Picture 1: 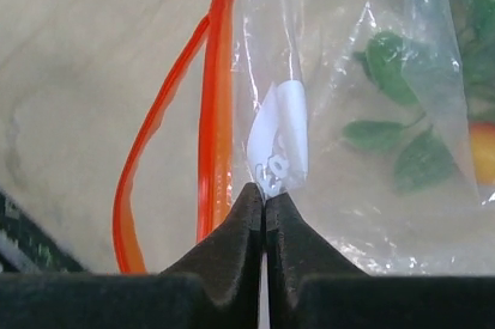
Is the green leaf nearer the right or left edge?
Right
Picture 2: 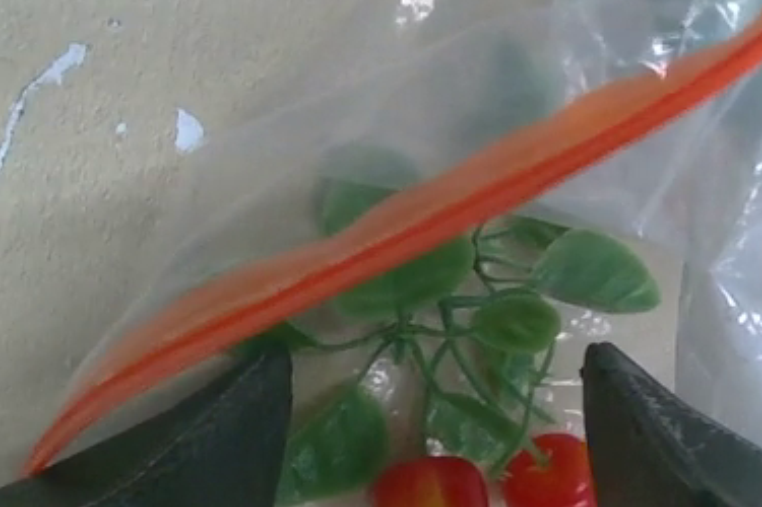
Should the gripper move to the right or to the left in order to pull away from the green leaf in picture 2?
Left
